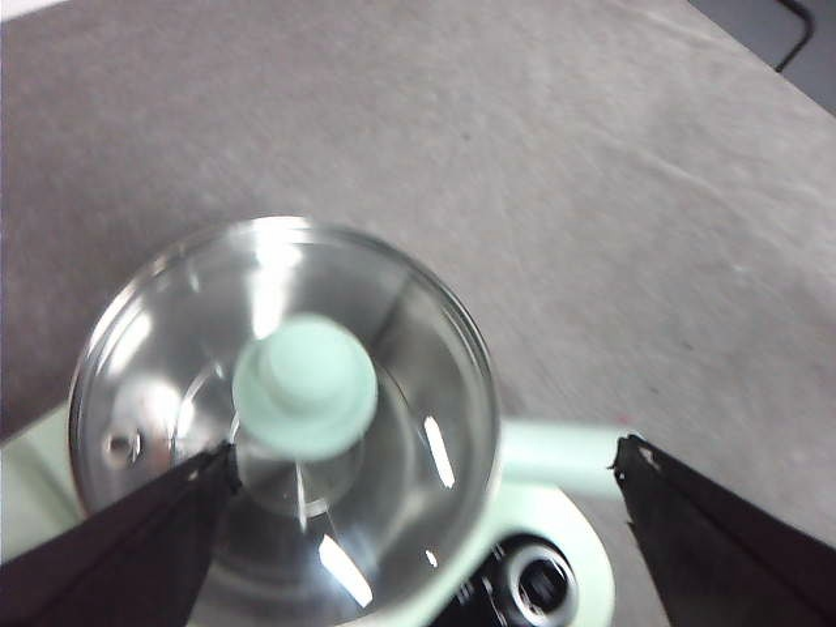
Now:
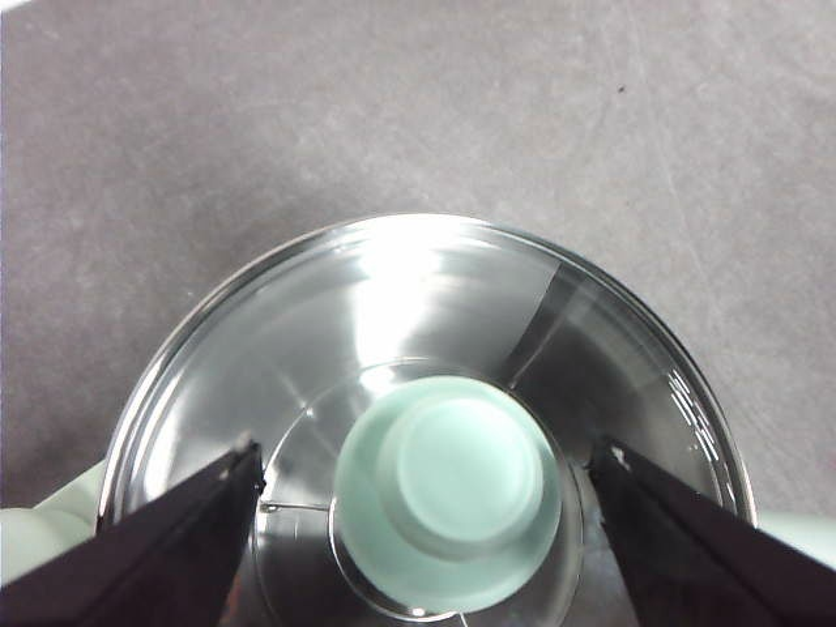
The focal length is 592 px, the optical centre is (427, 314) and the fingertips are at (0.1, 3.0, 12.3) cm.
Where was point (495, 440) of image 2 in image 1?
[328, 345]
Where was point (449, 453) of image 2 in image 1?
[301, 351]
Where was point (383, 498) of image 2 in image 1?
[264, 382]
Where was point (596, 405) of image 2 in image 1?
[419, 358]
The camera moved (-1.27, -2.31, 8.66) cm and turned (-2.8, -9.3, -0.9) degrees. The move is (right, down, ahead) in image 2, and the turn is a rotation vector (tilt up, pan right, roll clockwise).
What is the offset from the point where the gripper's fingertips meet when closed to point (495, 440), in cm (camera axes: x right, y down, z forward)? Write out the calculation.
Match in image 1: (328, 345)
Lens distortion: small
Without the rotation = (328, 345) rotated by (2.8, 9.3, 0.9) degrees = (425, 315)
Parallax in y = 315 − 440 = -125 px
Pixels from centre = 315 − 314 = 1 px
Depth = (focal length × move down − pixels from centre × move ahead) / parallax = (592 × (-2.31) − 1 × 8.66) / (-125) = (-1367.52 − 8.66) / (-125) = -1376.18 / (-125) = 11.0 cm
Right of the camera = (x − centre x) × depth / focal length = (495 − 427) × 11.0 / 592 = 1.3 cm
Down from the camera = (y − centre y) × depth / focal length = (440 − 314) × 11.0 / 592 = 2.3 cm
From the fingertips = (right, down, depth) − fingertips = (1.3, 2.3, 11.0) − (0.1, 3.0, 12.3) = (1.2, -0.7, -1.3) cm
Is that point where the fingertips would close? maybe
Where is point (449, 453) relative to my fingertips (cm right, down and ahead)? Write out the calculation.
Match in image 1: (301, 351)
Lens distortion: small
Without the rotation = (301, 351) rotated by (2.8, 9.3, 0.9) degrees = (399, 320)
Parallax in y = 320 − 453 = -133 px
Pixels from centre = 320 − 314 = 6 px
Depth = (focal length × move down − pixels from centre × move ahead) / parallax = (592 × (-2.31) − 6 × 8.66) / (-133) = (-1367.52 − 51.96) / (-133) = -1419.48 / (-133) = 10.7 cm
Right of the camera = (x − centre x) × depth / focal length = (449 − 427) × 10.7 / 592 = 0.4 cm
Down from the camera = (y − centre y) × depth / focal length = (453 − 314) × 10.7 / 592 = 2.5 cm
From the fingertips = (right, down, depth) − fingertips = (0.4, 2.5, 10.7) − (0.1, 3.0, 12.3) = (0.3, -0.5, -1.6) cm
Is that point where the fingertips would close? yes
